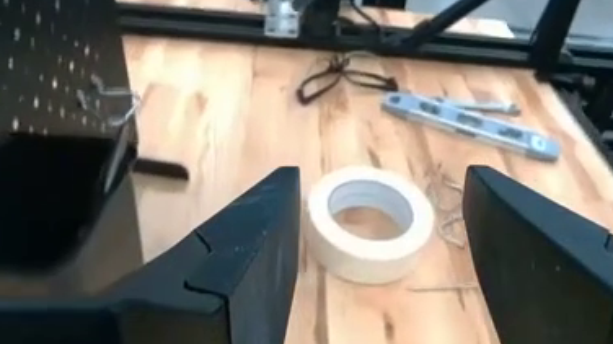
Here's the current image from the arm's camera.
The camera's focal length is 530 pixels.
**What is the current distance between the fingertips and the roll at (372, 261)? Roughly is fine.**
Roughly 14 in.

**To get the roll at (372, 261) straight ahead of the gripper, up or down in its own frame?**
Down.

